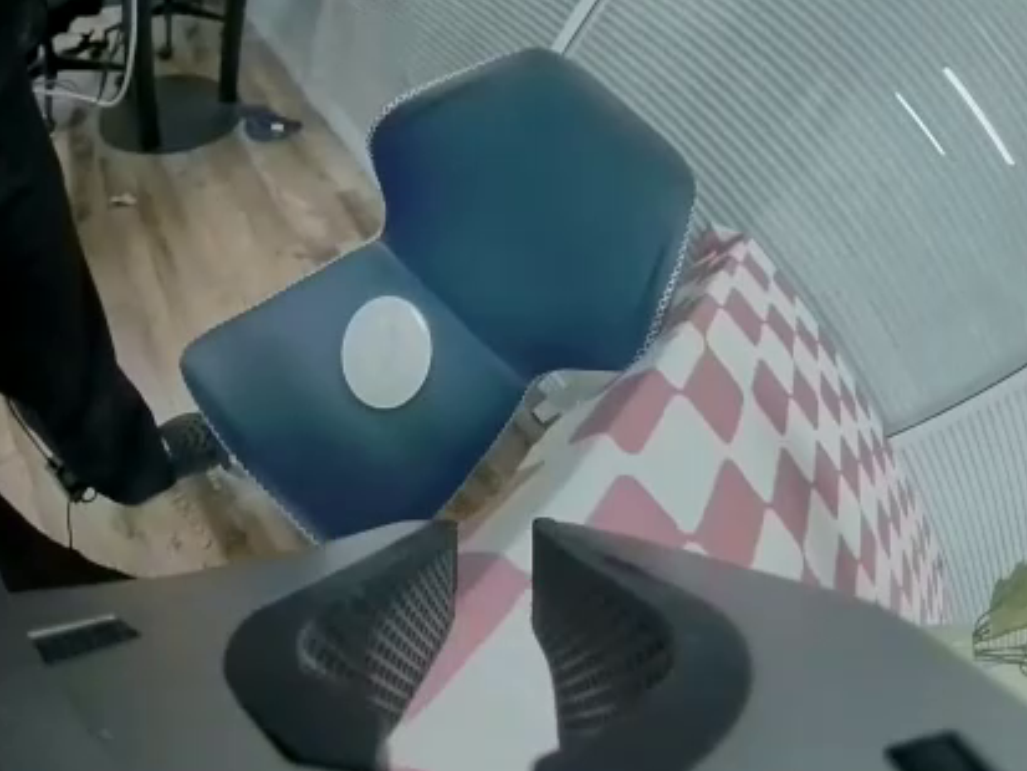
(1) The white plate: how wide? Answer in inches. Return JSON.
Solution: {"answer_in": 5.2}
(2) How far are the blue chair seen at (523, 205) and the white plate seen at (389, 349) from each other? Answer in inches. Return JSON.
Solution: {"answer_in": 11.0}
